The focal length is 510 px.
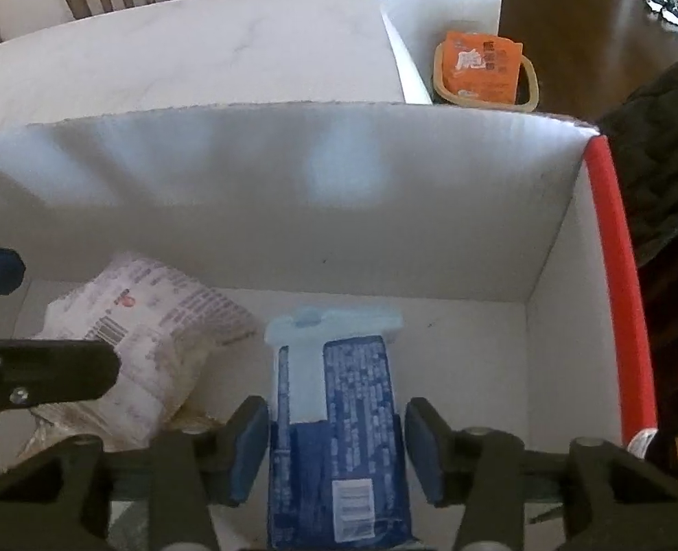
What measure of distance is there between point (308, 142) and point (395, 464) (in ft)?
0.35

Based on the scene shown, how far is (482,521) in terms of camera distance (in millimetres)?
64

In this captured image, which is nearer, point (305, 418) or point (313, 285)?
point (305, 418)

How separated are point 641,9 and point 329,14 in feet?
7.13

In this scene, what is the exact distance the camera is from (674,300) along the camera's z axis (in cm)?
44.9

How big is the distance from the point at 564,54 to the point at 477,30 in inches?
26.63

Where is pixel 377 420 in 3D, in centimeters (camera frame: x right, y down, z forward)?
(1.2, 4.6, 15.6)

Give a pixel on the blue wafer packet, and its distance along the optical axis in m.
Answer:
(335, 439), 0.154 m

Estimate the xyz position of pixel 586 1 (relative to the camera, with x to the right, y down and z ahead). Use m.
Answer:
(1.063, -1.192, 1.790)

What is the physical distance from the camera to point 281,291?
9.60 inches

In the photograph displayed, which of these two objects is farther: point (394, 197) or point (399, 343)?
point (399, 343)

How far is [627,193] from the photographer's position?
1.392ft

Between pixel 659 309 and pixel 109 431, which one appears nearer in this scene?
pixel 109 431

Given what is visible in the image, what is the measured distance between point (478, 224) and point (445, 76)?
98.7 cm

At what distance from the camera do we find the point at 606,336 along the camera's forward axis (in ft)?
0.40

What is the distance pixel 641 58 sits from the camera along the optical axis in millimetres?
1566

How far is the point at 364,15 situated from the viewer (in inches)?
15.03

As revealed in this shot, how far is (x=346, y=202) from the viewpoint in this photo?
18.6cm

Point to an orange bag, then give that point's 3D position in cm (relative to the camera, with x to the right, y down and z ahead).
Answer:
(482, 62), at (31.4, -46.9, 102.3)
